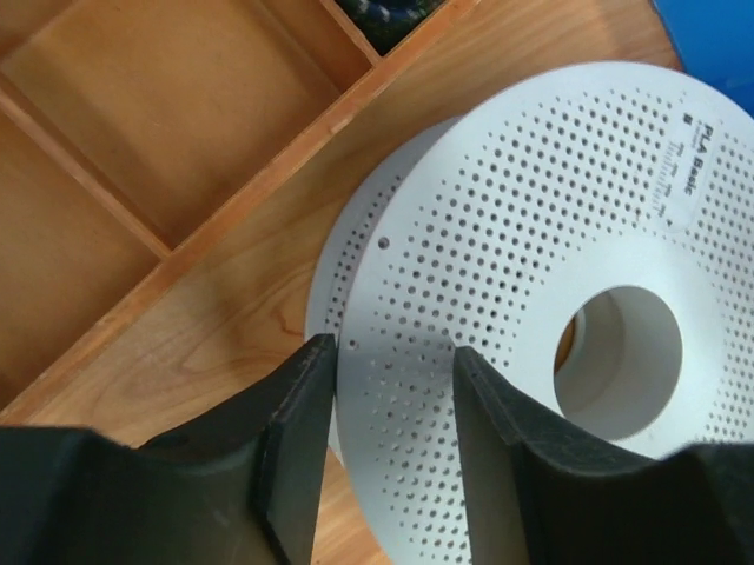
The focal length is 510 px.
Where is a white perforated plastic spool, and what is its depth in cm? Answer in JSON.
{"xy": [326, 276], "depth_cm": 19.5}
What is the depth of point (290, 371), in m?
0.11
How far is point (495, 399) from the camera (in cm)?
9.7
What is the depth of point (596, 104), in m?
0.16
